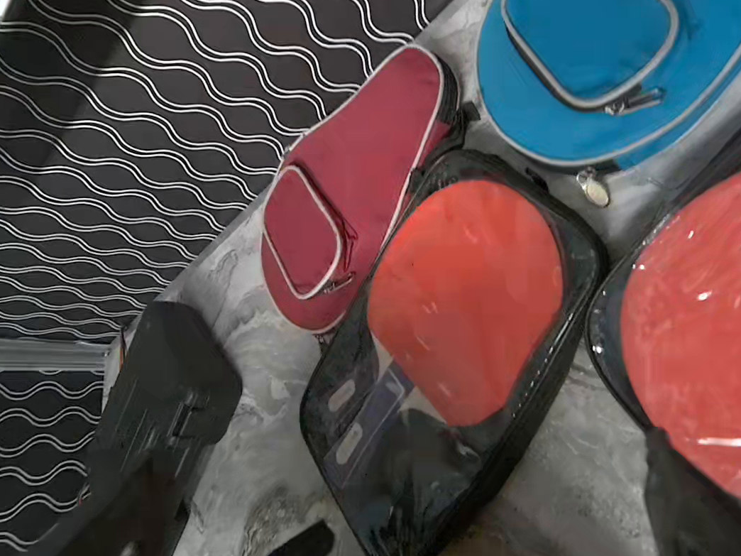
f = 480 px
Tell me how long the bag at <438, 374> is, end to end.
That's around 11.5 in.
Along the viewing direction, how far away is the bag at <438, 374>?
The bag at <438, 374> sits about 14.1 in away.
